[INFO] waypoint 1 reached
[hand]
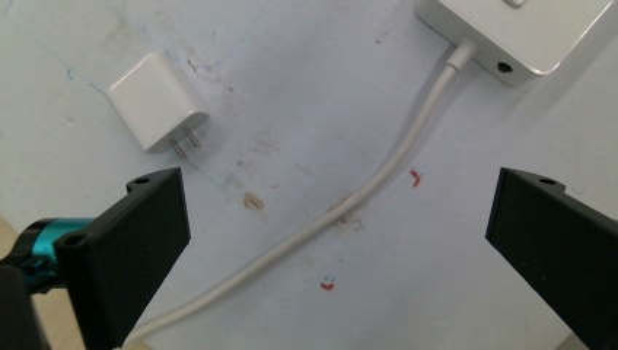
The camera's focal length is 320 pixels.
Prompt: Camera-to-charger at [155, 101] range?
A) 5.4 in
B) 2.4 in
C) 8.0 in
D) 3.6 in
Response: C

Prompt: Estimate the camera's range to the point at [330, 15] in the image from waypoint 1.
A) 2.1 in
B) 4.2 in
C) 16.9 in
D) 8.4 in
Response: D

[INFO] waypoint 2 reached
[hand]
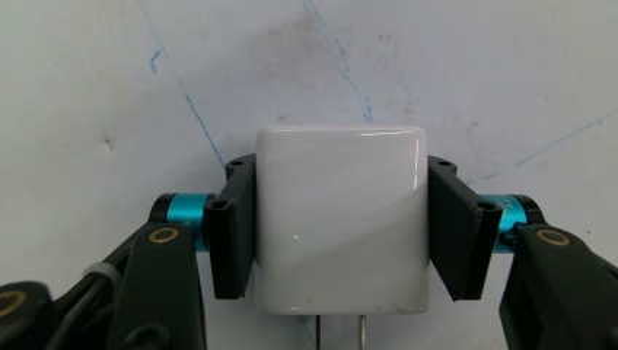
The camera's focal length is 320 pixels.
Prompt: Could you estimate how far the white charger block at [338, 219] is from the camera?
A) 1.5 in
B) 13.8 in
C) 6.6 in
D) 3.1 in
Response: D

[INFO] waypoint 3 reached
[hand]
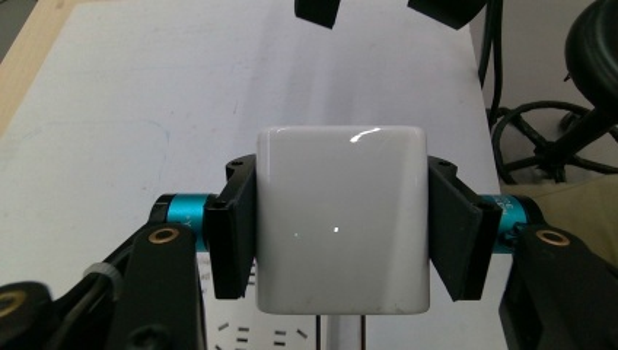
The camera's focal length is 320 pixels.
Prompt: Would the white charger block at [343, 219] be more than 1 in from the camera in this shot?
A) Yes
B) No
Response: A

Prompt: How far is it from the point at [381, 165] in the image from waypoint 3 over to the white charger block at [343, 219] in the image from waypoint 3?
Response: 0.6 in

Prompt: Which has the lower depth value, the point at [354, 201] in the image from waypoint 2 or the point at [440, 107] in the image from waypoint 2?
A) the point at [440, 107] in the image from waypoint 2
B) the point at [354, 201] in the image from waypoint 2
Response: B

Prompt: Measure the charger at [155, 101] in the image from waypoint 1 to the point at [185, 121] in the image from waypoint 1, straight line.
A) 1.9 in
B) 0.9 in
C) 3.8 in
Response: B

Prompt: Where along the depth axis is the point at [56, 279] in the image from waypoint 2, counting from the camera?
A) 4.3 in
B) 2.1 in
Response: A

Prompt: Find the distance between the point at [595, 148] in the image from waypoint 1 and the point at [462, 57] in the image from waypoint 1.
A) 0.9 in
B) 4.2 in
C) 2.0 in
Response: B

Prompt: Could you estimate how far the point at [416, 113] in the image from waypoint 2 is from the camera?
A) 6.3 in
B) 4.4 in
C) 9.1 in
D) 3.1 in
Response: B

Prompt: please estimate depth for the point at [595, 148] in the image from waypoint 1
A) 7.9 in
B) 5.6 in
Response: A

